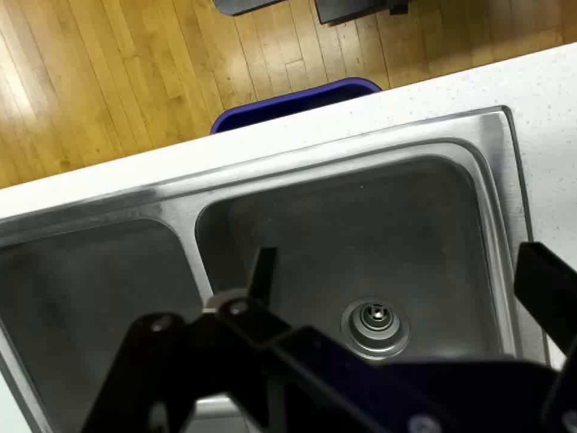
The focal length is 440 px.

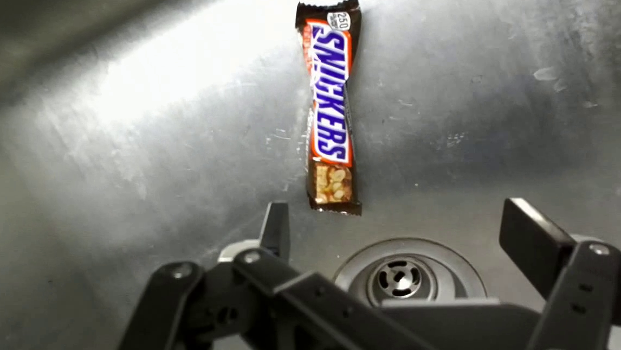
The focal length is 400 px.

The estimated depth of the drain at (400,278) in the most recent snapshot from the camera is 30.0 centimeters.
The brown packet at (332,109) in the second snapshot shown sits 22.5 centimeters from the camera.
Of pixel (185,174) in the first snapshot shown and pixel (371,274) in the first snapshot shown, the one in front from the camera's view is pixel (185,174) in the first snapshot shown.
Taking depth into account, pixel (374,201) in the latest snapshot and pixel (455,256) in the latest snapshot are 7.1 centimeters apart.
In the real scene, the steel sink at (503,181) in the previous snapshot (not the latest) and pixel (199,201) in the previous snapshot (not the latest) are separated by 36.4 centimeters, point to point.
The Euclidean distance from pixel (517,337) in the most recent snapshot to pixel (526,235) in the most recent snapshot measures 6.6 centimeters.
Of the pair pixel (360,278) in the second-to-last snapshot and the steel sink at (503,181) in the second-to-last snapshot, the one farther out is pixel (360,278) in the second-to-last snapshot.
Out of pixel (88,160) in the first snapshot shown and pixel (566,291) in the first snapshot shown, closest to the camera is pixel (566,291) in the first snapshot shown.
